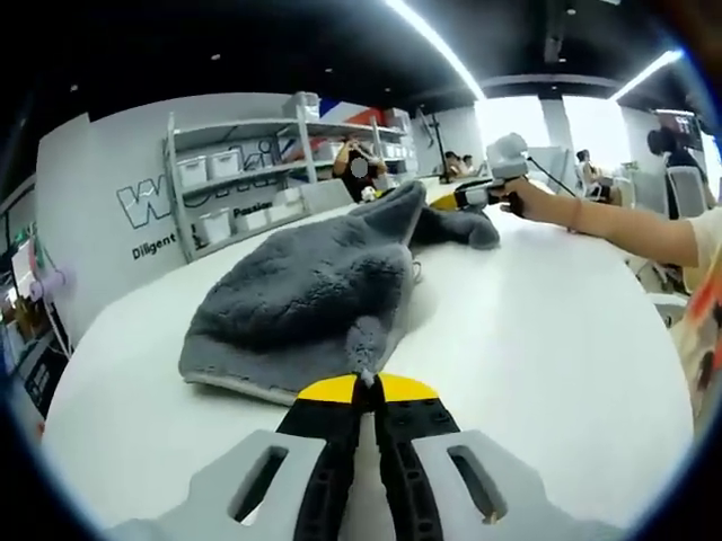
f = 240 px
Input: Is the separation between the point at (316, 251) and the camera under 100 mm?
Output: no
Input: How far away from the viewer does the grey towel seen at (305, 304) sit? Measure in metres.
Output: 0.154 m
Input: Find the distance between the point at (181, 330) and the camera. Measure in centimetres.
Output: 22.4 cm
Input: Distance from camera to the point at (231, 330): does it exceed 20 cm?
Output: no
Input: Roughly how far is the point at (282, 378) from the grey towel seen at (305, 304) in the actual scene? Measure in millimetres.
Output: 51 mm
